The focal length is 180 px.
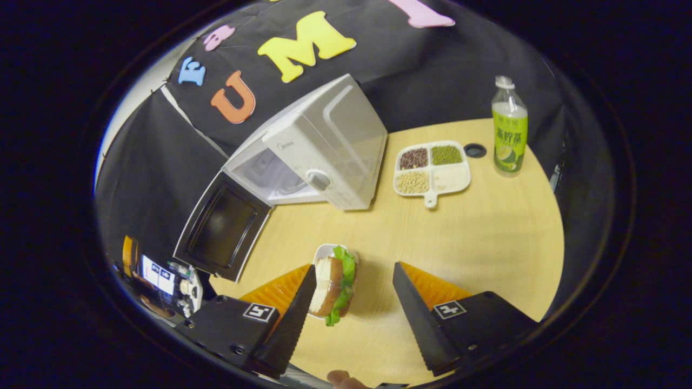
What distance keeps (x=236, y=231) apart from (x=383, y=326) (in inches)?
20.77

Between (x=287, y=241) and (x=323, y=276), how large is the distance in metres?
0.29

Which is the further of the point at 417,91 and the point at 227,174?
the point at 227,174

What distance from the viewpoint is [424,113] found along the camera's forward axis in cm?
45.2

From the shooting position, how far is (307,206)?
1.543 ft

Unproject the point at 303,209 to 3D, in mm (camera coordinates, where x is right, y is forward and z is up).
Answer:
(-128, 476, -36)

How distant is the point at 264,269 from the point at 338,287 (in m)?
0.36

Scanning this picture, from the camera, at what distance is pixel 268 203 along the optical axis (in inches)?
22.43

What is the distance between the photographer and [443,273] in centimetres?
19.3

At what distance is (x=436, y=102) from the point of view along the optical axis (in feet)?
1.33

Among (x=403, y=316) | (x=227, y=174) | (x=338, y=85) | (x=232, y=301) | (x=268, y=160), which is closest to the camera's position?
(x=232, y=301)

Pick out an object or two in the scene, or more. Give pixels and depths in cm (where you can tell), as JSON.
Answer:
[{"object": "microwave", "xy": [319, 156], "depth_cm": 23.3}, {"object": "green bottle", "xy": [509, 129]}, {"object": "sandwich", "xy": [335, 283], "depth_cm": 15.8}]

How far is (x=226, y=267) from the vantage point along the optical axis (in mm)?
424

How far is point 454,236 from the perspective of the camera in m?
0.22

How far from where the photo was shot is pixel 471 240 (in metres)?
0.20

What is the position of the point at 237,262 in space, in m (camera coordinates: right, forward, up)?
(-0.378, 0.457, -0.250)

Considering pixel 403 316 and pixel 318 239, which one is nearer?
pixel 403 316

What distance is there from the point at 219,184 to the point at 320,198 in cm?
35.2
